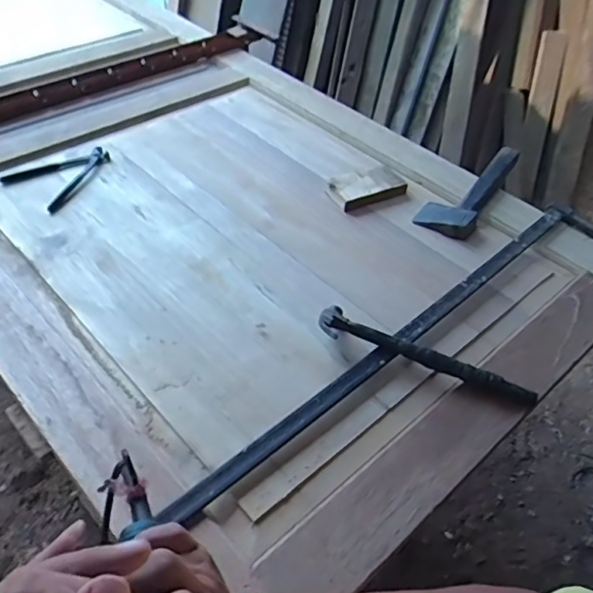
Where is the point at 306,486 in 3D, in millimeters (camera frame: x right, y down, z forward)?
(13, 243, 742)

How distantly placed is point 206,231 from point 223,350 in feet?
0.925

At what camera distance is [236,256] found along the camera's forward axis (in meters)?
1.029

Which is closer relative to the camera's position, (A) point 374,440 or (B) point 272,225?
(A) point 374,440

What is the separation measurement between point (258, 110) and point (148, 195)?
1.388 ft

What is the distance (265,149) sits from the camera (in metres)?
1.295

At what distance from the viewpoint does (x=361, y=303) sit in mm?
959

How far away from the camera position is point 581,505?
1.643m

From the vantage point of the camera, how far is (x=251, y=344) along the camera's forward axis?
904 millimetres

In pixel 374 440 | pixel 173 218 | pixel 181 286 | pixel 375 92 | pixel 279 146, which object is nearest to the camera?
pixel 374 440

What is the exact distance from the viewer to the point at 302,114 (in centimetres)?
140.4

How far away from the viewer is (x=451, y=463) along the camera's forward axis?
0.787 meters

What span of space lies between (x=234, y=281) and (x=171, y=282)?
107 mm

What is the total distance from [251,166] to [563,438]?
4.209 feet

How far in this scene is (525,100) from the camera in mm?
2339

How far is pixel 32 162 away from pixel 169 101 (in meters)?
0.359

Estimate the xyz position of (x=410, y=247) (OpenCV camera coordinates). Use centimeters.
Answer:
(21.5, -9.3, 109.1)

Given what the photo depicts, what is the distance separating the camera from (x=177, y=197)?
3.757ft

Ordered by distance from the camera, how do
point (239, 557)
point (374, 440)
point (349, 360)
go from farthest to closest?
point (349, 360) > point (374, 440) > point (239, 557)

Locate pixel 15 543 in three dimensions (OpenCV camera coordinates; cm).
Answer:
(-72.2, 63.5, 148.7)

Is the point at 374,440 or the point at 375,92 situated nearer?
the point at 374,440

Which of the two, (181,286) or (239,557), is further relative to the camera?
(181,286)

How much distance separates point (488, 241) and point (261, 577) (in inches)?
29.32
